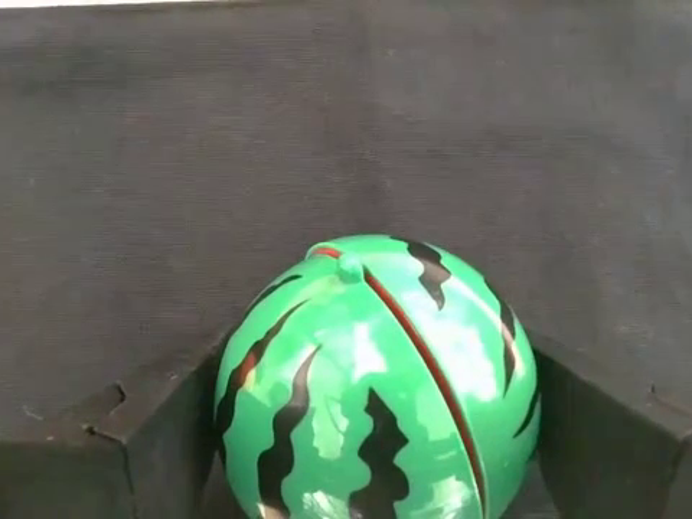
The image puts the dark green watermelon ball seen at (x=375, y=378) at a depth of 6.6 cm.
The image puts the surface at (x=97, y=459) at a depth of 5.1 cm.
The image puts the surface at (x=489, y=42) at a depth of 13.4 cm.
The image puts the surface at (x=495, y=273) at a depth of 12.6 cm.
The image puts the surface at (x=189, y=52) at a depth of 12.6 cm.
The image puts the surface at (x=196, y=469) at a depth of 8.1 cm.
